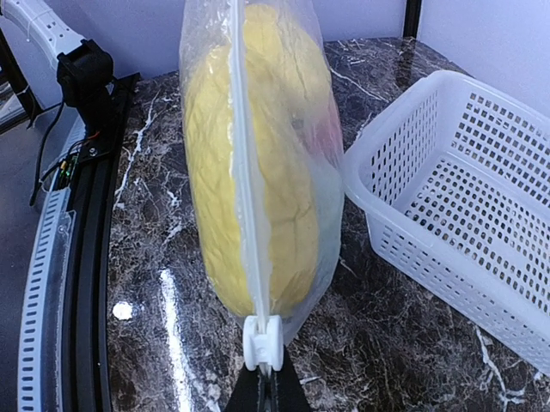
1. More than 9 centimeters between the camera and the point at x=148, y=376? Format: JSON
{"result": true}
2. Between the point at x=262, y=342 and the point at x=169, y=330, what's the distance (cm)? Format: JSON
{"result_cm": 19.5}
3. Taking 100 centimeters as the threshold, is the point at x=342, y=74 beyond it from the camera? Format: JSON
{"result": false}
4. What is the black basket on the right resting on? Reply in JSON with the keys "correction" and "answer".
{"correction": "The basket is white, not black.", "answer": "a dark marbled surface"}
5. I need the depth offset of the point at x=169, y=330 relative to the point at x=262, y=342, please. Answer in cm. Format: JSON
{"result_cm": 16.0}
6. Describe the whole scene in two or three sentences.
A clear plastic bag with something yellow inside is in the middle of the view, just beyond a white-tipped gripper. A white basket full of holes sits to the right on a dark, shiny marbled surface with pale veins. On the left there is a black and white mechanical structure with some wires, and pale walls stand behind everything.
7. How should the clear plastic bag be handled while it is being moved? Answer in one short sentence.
Hold it gently but firmly by its edge so the thin plastic doesn't tear or slip.
